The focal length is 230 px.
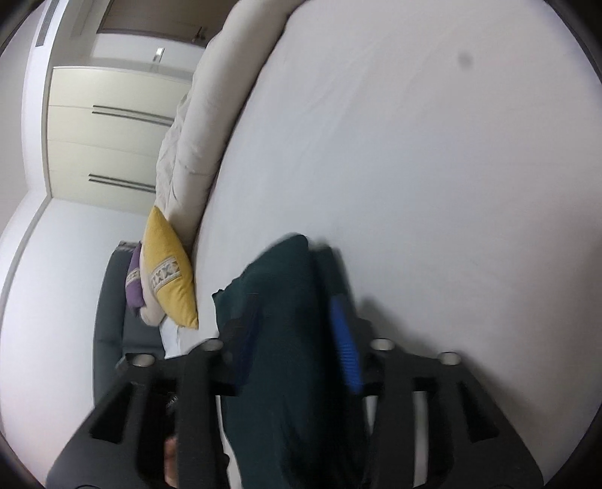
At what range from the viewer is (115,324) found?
1344 mm

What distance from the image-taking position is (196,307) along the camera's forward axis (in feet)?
2.257

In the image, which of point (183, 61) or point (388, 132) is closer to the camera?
point (388, 132)

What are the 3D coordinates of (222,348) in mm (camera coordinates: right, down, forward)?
(-28, 41, 79)

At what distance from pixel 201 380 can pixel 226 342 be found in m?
0.023

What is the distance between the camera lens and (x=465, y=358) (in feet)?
0.217

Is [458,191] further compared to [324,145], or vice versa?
[324,145]

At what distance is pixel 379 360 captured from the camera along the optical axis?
73 millimetres

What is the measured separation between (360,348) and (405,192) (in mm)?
81

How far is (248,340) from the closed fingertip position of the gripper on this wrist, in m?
0.046

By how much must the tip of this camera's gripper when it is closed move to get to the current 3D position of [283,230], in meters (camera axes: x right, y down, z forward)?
(-0.013, -0.048, 0.096)

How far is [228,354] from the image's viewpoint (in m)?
0.077

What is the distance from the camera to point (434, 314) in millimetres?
84

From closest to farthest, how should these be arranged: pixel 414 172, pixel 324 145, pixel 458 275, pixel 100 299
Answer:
1. pixel 458 275
2. pixel 414 172
3. pixel 324 145
4. pixel 100 299

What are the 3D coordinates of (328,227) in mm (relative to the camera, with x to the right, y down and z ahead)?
(24, -11, 165)

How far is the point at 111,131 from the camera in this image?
1690 mm

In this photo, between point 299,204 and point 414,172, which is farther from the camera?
point 299,204

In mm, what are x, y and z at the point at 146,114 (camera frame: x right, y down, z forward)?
(-1537, -1327, 1755)

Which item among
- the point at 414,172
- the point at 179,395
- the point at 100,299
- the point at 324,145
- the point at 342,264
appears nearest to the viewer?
the point at 179,395

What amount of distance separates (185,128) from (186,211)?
280 mm

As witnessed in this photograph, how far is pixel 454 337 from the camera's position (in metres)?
0.073

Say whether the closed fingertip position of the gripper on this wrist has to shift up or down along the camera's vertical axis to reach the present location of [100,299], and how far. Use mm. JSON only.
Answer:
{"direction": "down", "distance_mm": 456}

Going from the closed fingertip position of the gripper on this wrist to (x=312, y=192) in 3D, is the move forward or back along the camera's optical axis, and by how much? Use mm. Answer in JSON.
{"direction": "forward", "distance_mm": 63}

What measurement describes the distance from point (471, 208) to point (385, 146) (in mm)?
70

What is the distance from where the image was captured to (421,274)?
9.5 cm

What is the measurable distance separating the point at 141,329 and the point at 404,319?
1.941m

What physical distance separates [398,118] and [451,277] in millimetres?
99
